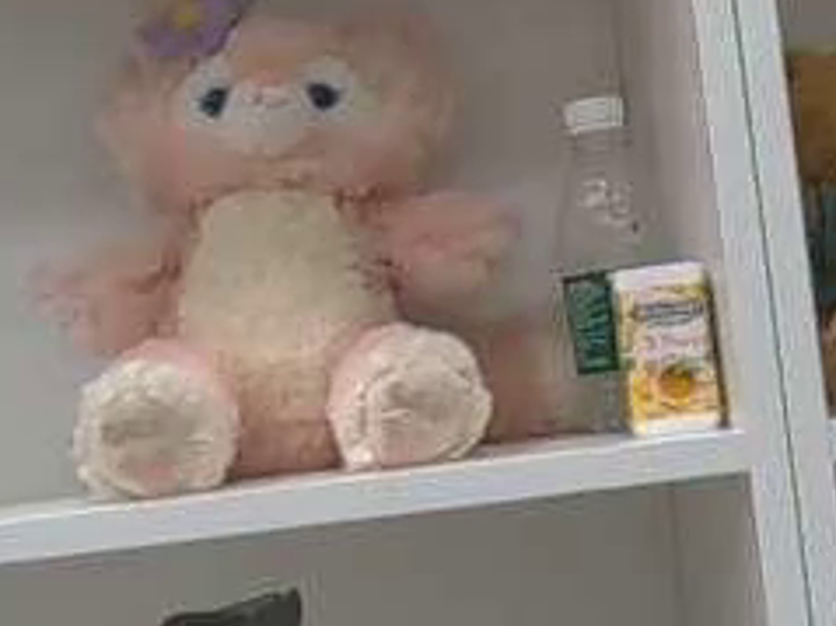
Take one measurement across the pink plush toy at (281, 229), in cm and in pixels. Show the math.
Physical size ~ 19.8 cm
Edges: (112, 250), (491, 204)
Size in the image = sqrt((491 - 112)**2 + (250 - 204)**2) = 382 px
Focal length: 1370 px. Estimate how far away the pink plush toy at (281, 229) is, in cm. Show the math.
Depth = focal length * physical size / size in the image = 1370 * 19.8 / 382 = 71.0 cm
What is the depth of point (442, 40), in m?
0.846
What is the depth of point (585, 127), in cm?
73.7
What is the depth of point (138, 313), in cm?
70.1
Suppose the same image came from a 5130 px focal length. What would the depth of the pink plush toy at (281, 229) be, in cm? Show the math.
Depth = focal length * physical size / size in the image = 5130 * 19.8 / 382 = 265.9 cm
